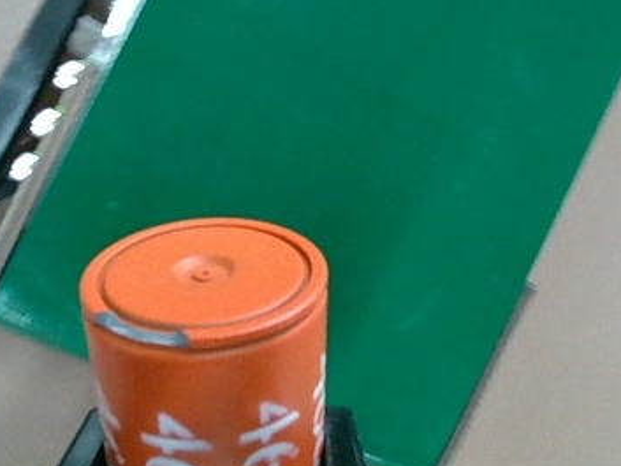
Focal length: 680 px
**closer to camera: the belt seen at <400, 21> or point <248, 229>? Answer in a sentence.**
Between the belt seen at <400, 21> and point <248, 229>, the one more in the foreground is point <248, 229>.

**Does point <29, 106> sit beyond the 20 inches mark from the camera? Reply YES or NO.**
NO

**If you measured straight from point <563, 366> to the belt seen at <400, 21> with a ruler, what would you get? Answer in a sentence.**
From point <563, 366> to the belt seen at <400, 21> it is 199 millimeters.

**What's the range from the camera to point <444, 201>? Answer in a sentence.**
From where the picture was taken, point <444, 201> is about 216 millimeters away.

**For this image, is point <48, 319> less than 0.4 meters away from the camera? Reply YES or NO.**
YES

